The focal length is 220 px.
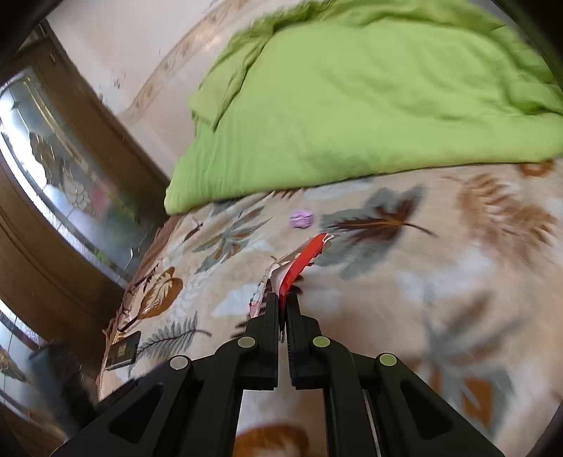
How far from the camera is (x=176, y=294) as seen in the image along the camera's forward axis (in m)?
0.37

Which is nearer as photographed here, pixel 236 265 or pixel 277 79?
pixel 236 265

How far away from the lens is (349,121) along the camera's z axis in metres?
0.30

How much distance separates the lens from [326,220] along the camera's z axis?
298 mm

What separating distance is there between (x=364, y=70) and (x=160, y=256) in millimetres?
621

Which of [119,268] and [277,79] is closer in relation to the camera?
[277,79]

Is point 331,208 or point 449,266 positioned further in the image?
point 331,208

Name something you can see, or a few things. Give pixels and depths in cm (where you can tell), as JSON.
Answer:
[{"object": "red wrapper", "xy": [303, 260]}, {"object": "leaf-print blanket", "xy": [457, 281], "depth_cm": 14.4}]

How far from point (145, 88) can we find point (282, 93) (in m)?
0.83

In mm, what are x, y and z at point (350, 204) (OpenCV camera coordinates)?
(104, -55, 292)

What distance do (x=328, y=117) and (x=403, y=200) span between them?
18.9 centimetres

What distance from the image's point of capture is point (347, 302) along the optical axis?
0.657ft

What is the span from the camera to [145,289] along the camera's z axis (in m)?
0.45

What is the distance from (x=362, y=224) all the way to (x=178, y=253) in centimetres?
39.2

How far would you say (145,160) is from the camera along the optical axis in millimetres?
893

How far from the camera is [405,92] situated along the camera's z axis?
0.810 feet

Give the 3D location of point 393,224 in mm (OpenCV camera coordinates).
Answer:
(138, -23, 230)

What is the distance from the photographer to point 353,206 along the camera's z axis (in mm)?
288
